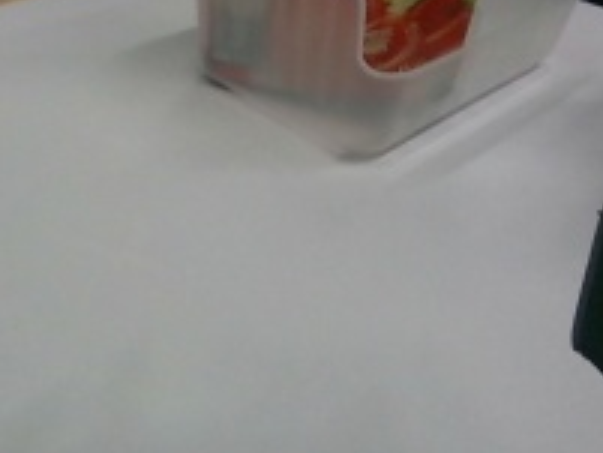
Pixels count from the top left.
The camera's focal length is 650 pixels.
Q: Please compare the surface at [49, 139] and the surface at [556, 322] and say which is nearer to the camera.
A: The surface at [556, 322]
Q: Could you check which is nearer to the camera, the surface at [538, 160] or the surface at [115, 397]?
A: The surface at [115, 397]
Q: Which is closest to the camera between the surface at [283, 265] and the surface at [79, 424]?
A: The surface at [79, 424]
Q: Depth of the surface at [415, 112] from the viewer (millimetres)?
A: 336 millimeters
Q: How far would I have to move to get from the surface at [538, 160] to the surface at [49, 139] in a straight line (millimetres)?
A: 252 millimeters
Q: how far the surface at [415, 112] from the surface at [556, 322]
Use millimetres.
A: 123 millimeters
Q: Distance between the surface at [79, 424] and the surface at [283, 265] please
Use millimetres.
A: 104 millimeters
